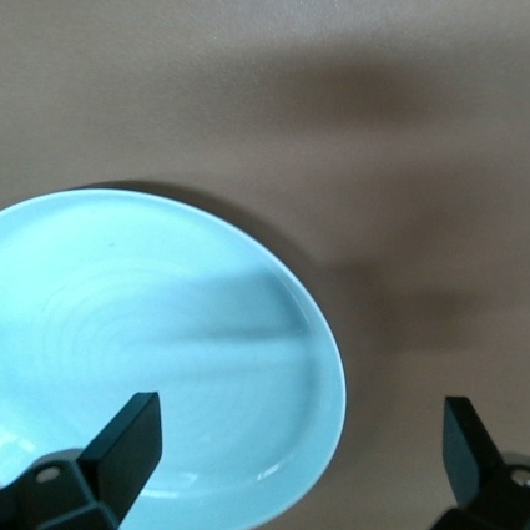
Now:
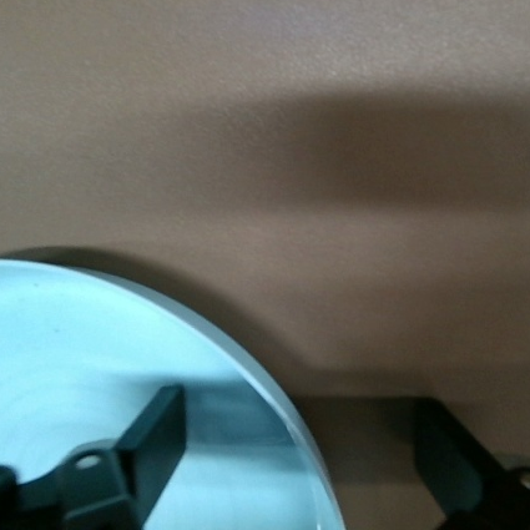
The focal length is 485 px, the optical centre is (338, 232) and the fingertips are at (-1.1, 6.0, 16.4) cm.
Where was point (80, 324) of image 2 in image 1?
[132, 239]
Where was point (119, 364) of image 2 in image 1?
[164, 266]
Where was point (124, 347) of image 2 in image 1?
[168, 253]
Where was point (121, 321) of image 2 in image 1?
[165, 233]
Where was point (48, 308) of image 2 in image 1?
[103, 228]
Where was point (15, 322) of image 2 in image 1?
[79, 241]
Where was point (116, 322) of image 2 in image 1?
[161, 234]
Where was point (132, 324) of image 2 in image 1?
[174, 235]
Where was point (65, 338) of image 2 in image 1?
[119, 250]
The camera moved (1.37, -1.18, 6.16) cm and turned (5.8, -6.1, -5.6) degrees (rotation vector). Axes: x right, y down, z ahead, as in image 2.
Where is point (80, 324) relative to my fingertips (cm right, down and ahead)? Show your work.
In image 1: (132, 239)
Lens distortion: small
Corrected for the turn = (132, 239) rotated by (-5.8, 6.1, 5.6) degrees = (188, 270)
Disparity in x = 188 - 80 = 108 px
Pixels from centre = 188 - 338 = -150 px
Depth = (focal length * move right - pixels from centre * move ahead) / disparity = (485 * 1.37 - (-150) * 6.16) / 108 = (664.45 - (-924)) / 108 = 1588.45 / 108 = 14.7 cm
Right of the camera = (x - centre x) * depth / focal length = (80 - 338) * 14.7 / 485 = -7.8 cm
Down from the camera = (y - centre y) * depth / focal length = (324 - 232) * 14.7 / 485 = 2.8 cm
From the fingertips = (right, down, depth) - fingertips = (-7.8, 2.8, 14.7) - (-1.1, 6.0, 16.4) = (-6.7, -3.2, -1.7) cm
Between the fingers? no
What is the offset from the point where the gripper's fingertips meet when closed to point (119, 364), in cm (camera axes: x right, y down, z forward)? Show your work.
In image 1: (164, 266)
Lens distortion: small
Corrected for the turn = (164, 266) rotated by (-5.8, 6.1, 5.6) degrees = (214, 300)
Disparity in x = 214 - 119 = 95 px
Pixels from centre = 214 - 338 = -124 px
Depth = (focal length * move right - pixels from centre * move ahead) / disparity = (485 * 1.37 - (-124) * 6.16) / 95 = (664.45 - (-763.84)) / 95 = 1428.29 / 95 = 15.0 cm
Right of the camera = (x - centre x) * depth / focal length = (119 - 338) * 15.0 / 485 = -6.8 cm
Down from the camera = (y - centre y) * depth / focal length = (364 - 232) * 15.0 / 485 = 4.1 cm
From the fingertips = (right, down, depth) - fingertips = (-6.8, 4.1, 15.0) - (-1.1, 6.0, 16.4) = (-5.7, -1.9, -1.4) cm
Between the fingers? no
